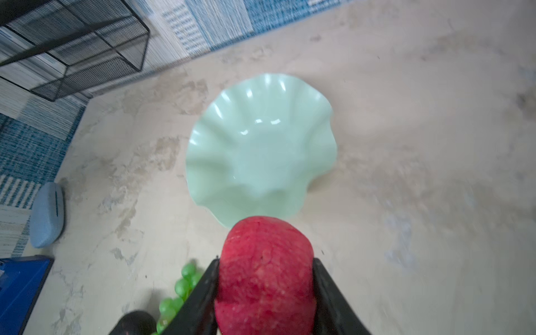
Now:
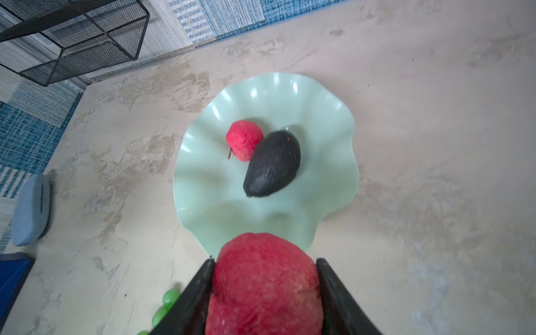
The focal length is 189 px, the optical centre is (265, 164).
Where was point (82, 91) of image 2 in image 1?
[84, 105]
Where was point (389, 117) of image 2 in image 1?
[362, 104]
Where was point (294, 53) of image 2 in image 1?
[281, 58]
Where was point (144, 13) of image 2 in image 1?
[145, 30]
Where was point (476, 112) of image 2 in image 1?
[427, 95]
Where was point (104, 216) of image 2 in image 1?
[119, 213]
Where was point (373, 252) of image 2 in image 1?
[355, 211]
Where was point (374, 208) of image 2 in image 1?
[353, 177]
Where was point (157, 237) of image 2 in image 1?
[171, 224]
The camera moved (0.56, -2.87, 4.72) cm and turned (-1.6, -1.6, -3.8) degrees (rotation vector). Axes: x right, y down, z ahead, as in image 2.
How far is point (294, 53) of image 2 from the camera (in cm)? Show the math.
In image 1: (281, 58)
Lens distortion: small, but non-square pixels can throw off triangulation
Depth by eye ~ 35.0 cm
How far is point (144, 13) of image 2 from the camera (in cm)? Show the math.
In image 1: (145, 30)
Lens distortion: small, but non-square pixels can throw off triangulation
Depth by eye ~ 41.6 cm
